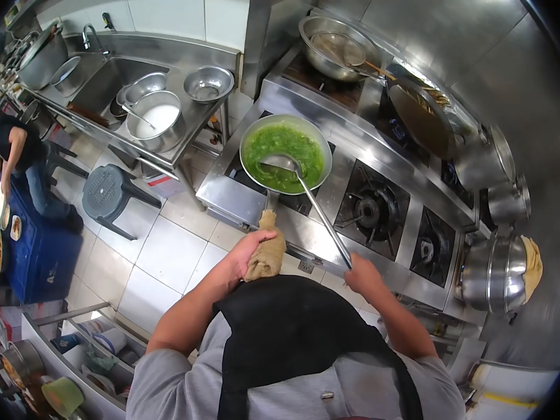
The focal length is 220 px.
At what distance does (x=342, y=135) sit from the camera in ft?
2.699

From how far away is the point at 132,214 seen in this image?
125.8cm

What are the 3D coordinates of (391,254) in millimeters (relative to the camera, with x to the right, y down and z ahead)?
(434, 173, 746)

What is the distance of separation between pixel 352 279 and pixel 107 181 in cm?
124.4

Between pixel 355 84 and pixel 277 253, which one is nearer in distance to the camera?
pixel 277 253

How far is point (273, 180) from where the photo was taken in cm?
70.1

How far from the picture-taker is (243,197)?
0.685 metres

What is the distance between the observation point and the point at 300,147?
715mm

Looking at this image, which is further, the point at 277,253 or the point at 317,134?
the point at 317,134

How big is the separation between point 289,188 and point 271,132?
204mm

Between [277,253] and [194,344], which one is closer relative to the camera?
[194,344]

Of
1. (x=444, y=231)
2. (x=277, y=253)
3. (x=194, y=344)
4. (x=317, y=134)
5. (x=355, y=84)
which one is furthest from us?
(x=444, y=231)

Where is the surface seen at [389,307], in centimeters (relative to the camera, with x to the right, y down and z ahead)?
(25.1, 22.4, 41.2)

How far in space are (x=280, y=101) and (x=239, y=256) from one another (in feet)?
2.140

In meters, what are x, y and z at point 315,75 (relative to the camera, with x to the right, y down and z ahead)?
(0.142, -0.529, 0.719)

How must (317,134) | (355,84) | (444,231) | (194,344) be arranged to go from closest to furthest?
(194,344)
(317,134)
(355,84)
(444,231)

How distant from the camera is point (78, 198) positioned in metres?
1.231

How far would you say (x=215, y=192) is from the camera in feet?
2.243

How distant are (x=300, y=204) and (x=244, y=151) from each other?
0.248 meters

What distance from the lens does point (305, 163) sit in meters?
0.696

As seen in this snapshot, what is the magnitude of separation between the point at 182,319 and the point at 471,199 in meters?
1.261

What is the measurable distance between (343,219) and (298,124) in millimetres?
369

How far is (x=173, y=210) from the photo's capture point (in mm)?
1420
